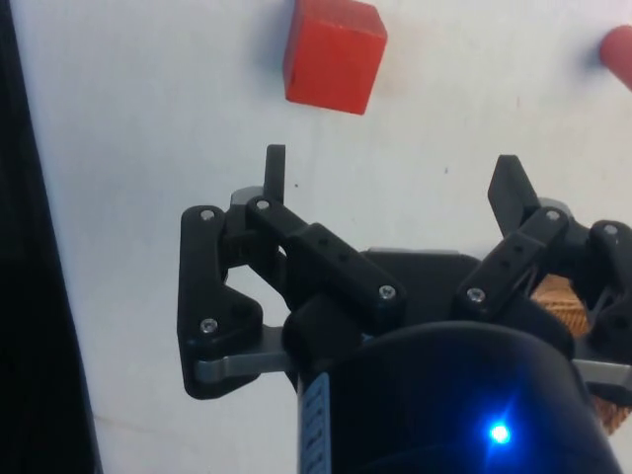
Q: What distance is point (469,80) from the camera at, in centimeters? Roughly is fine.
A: 41 centimeters.
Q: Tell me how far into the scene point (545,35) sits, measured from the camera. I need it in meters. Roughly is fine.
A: 0.39 meters.
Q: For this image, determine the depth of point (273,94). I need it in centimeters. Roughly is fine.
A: 40 centimeters.
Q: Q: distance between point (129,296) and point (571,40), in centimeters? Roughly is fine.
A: 39 centimeters.
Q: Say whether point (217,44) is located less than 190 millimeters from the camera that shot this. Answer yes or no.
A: No.
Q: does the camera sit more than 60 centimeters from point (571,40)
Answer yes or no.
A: No.
